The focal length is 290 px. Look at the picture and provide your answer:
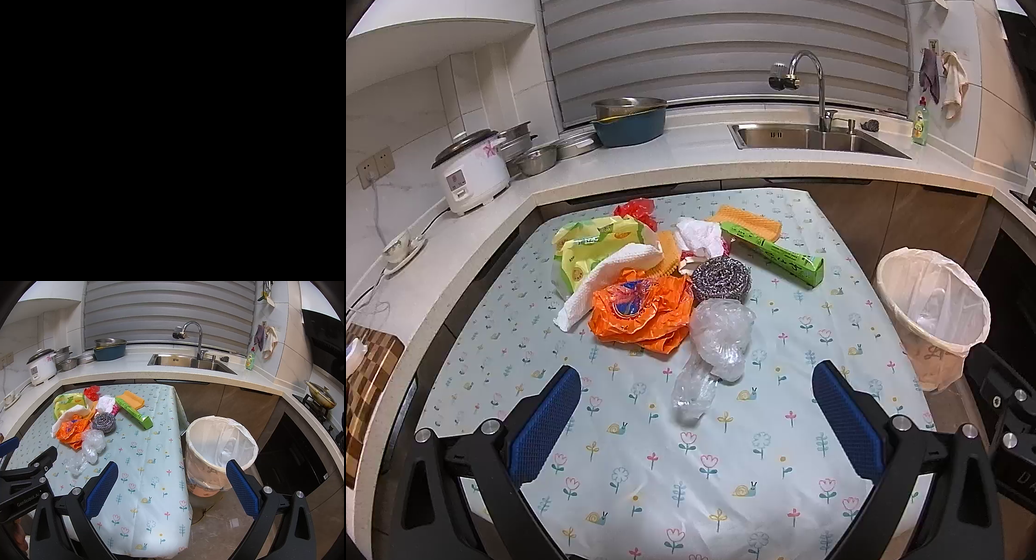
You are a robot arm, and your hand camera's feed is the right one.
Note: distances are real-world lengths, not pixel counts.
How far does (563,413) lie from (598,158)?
0.871 metres

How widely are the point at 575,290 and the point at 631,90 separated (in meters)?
1.025

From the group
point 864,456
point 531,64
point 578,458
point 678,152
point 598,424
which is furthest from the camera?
point 531,64

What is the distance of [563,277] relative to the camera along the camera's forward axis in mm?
371

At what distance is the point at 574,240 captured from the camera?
0.377 meters

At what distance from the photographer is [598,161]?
2.554ft

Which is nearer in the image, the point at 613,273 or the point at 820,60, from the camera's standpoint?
the point at 613,273

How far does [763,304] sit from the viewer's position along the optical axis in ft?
1.160

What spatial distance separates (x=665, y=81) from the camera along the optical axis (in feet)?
3.170

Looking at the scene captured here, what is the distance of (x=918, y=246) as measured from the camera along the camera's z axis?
73.2 centimetres

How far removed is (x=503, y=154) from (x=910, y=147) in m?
1.526

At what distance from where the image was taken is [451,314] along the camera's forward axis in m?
0.390

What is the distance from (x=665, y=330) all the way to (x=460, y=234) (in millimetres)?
652

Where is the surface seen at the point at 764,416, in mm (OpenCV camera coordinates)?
(70, 129, 242)

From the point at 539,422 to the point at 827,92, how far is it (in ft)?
4.549

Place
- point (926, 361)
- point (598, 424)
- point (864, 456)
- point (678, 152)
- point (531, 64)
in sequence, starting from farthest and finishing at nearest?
point (531, 64) > point (678, 152) > point (926, 361) > point (598, 424) > point (864, 456)

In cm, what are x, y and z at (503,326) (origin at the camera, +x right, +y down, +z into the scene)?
(-30.3, 7.5, 38.6)

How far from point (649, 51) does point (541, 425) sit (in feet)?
4.156

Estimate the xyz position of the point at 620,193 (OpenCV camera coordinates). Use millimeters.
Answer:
(-175, -214, 669)

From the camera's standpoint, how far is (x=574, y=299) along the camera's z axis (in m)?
0.351

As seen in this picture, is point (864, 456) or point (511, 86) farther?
point (511, 86)

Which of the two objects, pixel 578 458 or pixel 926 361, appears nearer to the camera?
pixel 578 458

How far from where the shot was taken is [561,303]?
40.8cm
